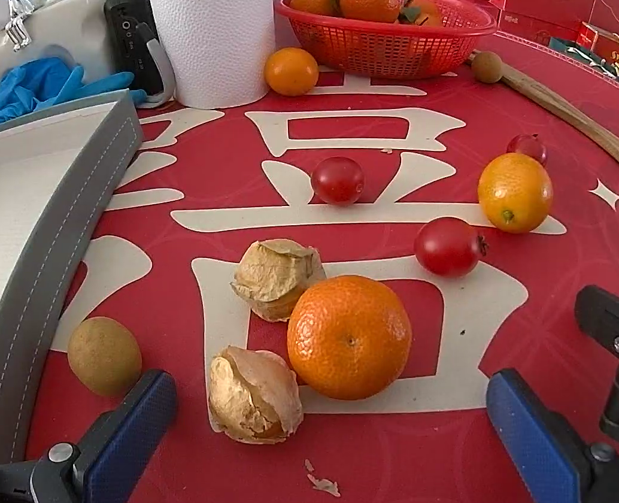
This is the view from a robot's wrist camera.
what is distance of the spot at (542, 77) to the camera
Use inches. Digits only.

10

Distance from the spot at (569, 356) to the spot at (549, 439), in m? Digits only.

0.06

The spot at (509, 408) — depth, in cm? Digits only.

9

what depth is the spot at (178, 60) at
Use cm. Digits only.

20

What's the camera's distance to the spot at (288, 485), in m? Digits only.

0.09

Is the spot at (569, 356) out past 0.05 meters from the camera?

Yes

